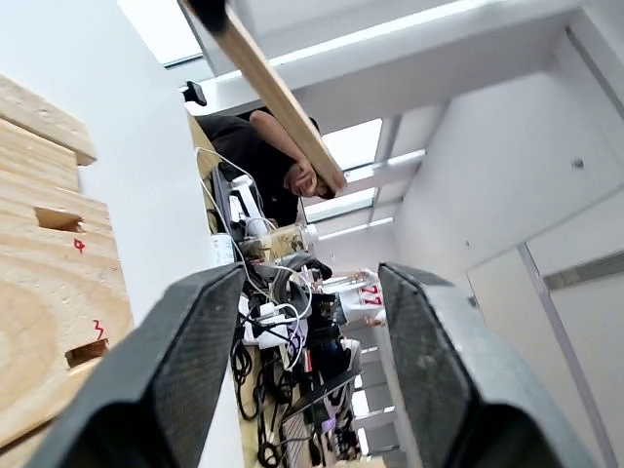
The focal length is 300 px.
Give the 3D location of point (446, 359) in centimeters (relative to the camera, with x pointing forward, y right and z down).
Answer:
(5.7, 2.6, 2.1)

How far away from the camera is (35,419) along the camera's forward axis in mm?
147

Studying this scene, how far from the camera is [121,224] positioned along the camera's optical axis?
305 millimetres

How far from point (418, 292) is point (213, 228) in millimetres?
589

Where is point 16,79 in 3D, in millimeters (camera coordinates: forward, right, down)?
(223, -229, -134)

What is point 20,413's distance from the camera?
0.14m

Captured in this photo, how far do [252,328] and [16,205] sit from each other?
1.569 ft

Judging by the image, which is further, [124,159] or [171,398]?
[124,159]

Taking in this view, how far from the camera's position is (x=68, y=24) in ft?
1.03

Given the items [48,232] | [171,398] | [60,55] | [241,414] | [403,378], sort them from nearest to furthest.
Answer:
[171,398], [403,378], [48,232], [60,55], [241,414]

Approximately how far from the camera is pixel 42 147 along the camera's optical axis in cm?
20.4

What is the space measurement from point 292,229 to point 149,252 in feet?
1.20

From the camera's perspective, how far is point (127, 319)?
0.769 ft

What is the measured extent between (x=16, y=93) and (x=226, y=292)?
23.7 centimetres

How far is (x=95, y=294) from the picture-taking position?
0.687ft

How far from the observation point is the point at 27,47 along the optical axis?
0.24 m

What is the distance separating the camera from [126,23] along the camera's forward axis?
47.4 cm

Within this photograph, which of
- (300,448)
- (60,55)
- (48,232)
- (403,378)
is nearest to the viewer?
(403,378)

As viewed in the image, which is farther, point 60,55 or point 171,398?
point 60,55

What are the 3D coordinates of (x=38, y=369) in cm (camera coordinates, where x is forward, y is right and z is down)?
(15.6, -14.6, 6.2)

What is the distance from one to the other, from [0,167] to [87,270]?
0.253 feet

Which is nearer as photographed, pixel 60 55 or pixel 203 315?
pixel 203 315

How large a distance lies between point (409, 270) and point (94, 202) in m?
0.25
